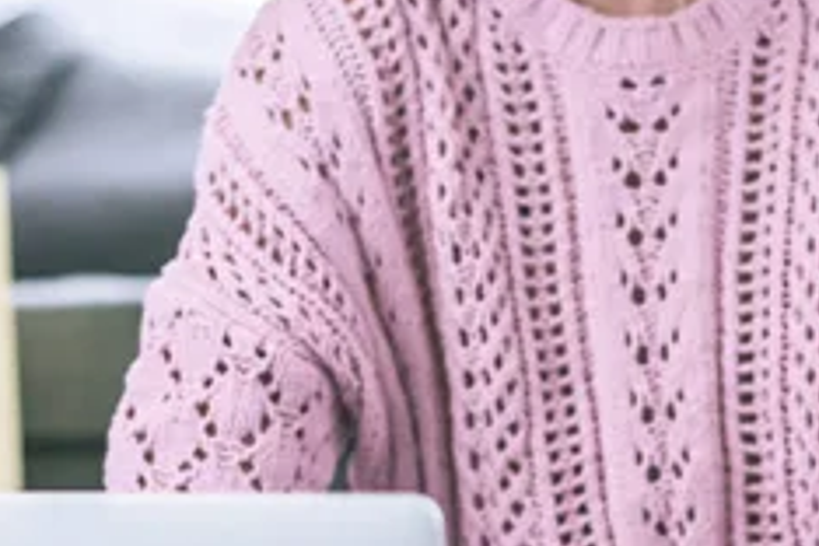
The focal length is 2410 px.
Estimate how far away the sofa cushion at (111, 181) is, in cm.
240.0
